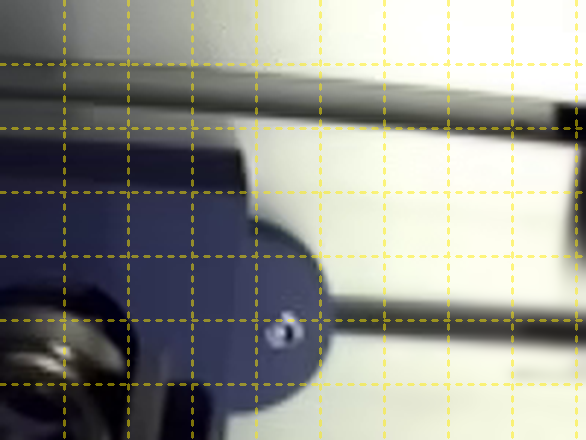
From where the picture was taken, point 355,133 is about 240 mm away.
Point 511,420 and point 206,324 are 88 mm apart.
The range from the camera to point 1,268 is 219 mm.
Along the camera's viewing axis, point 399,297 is 255 mm out.
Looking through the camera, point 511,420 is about 270 mm away.
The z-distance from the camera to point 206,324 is 226 mm.
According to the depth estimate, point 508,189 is 248 mm from the camera.
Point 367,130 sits 240 mm from the camera.
